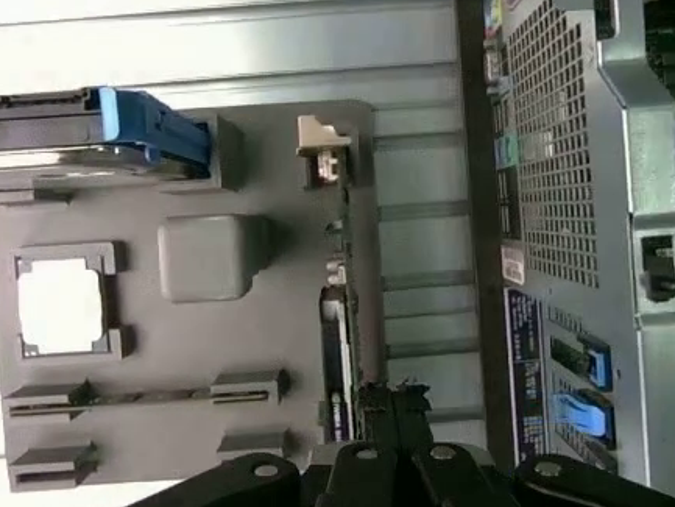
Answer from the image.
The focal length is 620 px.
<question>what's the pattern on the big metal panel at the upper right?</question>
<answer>a grid of small holes</answer>
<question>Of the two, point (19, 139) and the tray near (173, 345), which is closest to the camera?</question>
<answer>Point (19, 139) sits closer.</answer>
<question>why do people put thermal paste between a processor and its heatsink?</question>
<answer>it fills tiny air gaps so heat moves into the heatsink more easily.</answer>
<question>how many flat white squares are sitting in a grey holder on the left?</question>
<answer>one</answer>
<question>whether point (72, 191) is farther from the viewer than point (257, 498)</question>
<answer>yes</answer>
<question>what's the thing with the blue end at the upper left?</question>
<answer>looks like a hard drive</answer>
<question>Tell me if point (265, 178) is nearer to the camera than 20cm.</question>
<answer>no</answer>
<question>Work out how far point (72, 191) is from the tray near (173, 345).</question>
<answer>It comes to 10.3cm.</answer>
